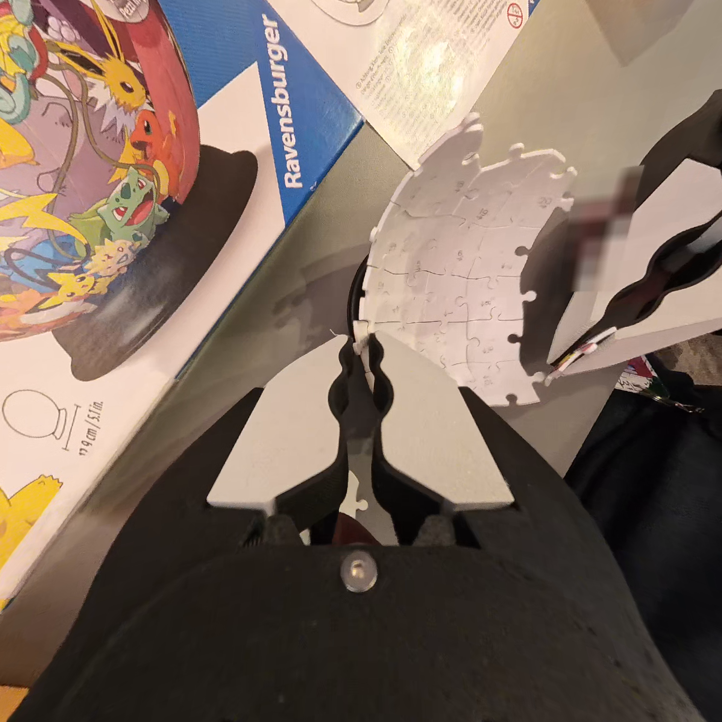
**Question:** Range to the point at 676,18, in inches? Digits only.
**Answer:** 8.7

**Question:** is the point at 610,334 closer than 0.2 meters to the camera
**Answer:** yes

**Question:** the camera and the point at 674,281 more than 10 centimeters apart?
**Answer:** yes

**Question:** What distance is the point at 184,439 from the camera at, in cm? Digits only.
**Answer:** 14.2

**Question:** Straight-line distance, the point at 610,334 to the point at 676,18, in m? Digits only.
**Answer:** 0.280

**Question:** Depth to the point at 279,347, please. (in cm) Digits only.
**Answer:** 15.2

